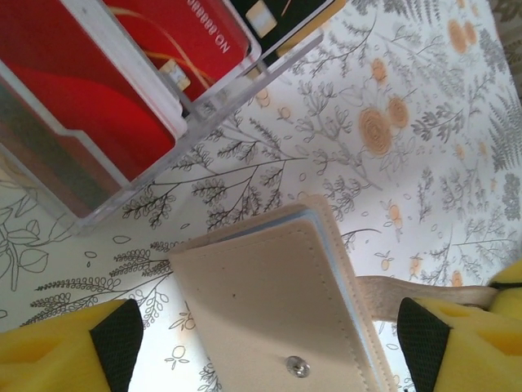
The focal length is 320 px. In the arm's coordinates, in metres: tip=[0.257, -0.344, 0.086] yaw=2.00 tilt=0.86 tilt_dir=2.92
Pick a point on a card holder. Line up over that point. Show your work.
Card holder: at (269, 286)
Spot straight below the gripper: (216, 301)
Error right in the image ≈ 0.006 m
Error up in the image ≈ 0.007 m
Image right, in the arm's axes = (cos(yaw), sin(yaw)) = (cos(2.00), sin(2.00)) = (-0.416, 0.909)
Image up, in the arm's axes = (-sin(yaw), cos(yaw)) = (-0.909, -0.416)
Move = error right * image right + error up * image up = 0.006 * (-0.416, 0.909) + 0.007 * (-0.909, -0.416) = (-0.009, 0.003) m
Goal = tip + move = (0.257, -0.344) + (-0.009, 0.003) = (0.248, -0.341) m
Length of the move = sqrt((-0.009)^2 + 0.003^2) = 0.009 m
Lined up to begin with (within 0.02 m)? 0.009 < 0.02, so yes
